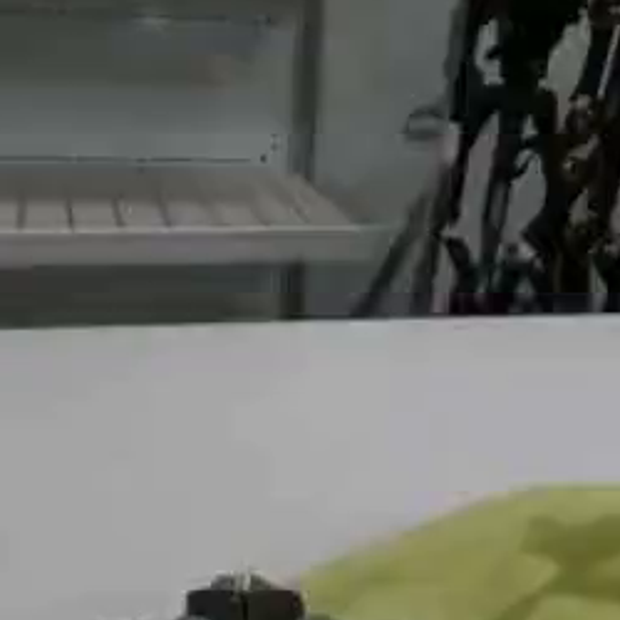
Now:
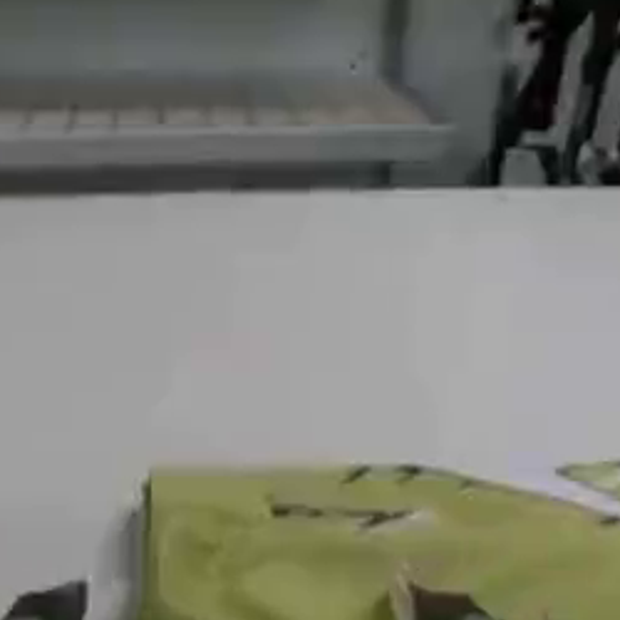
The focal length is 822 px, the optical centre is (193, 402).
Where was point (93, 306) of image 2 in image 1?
[48, 508]
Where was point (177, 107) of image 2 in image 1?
[83, 199]
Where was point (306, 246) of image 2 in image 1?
[289, 404]
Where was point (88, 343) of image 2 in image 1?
[52, 574]
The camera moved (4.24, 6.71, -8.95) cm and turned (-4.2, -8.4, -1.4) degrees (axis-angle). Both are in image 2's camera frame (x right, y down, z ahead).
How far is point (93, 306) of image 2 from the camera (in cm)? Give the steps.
Same point in image 1: (48, 508)
Lens distortion: small
Without the rotation = (48, 508) rotated by (4.2, 8.4, 1.4) degrees = (169, 444)
Shift in y = 444 − 306 = 138 px
Pixels from centre = 444 − 402 = 42 px
Depth = (focal length × move down − pixels from centre × move ahead) ÷ shift = (822 × 6.71 − 42 × (-8.95)) ÷ 138 = (5515.62 − (-375.9)) ÷ 138 = 5891.52 ÷ 138 = 42.7 cm
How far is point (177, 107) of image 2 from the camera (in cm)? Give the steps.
Same point in image 1: (83, 199)
Lens distortion: small
Without the rotation = (83, 199) rotated by (4.2, 8.4, 1.4) degrees = (209, 134)
Shift in x = 209 − 177 = 32 px
Pixels from centre = 209 − 193 = 16 px
Depth = (focal length × move right − pixels from centre × move ahead) ÷ shift = (822 × 4.24 − 16 × (-8.95)) ÷ 32 = (3485.28 − (-143.2)) ÷ 32 = 3628.48 ÷ 32 = 113.4 cm
